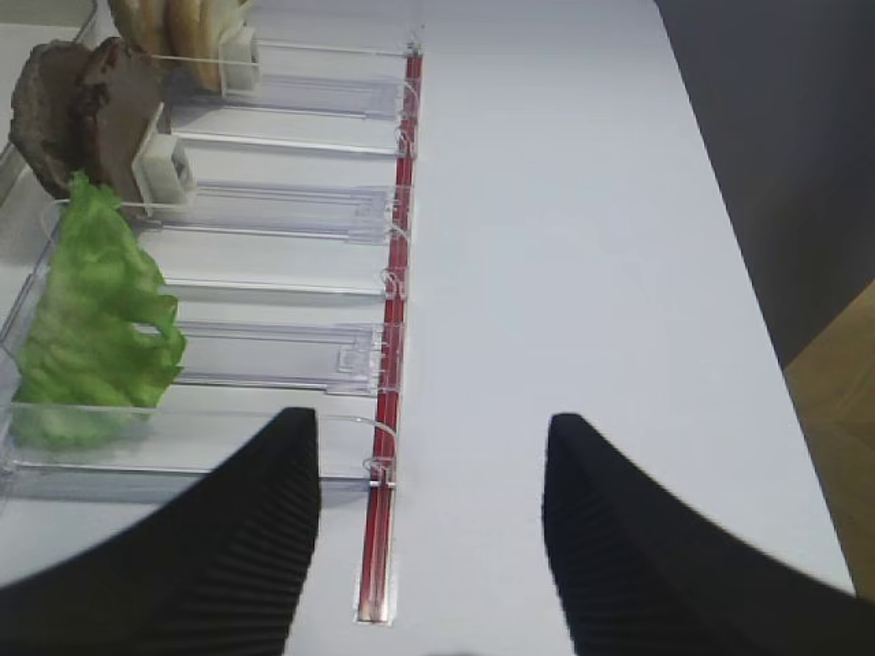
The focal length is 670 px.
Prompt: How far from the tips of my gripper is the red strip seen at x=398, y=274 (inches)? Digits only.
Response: 10.0

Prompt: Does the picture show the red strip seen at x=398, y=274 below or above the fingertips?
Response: above

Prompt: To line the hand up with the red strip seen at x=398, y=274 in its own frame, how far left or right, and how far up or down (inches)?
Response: 0.9 left, 2.0 down

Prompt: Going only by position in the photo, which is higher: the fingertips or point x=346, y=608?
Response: the fingertips

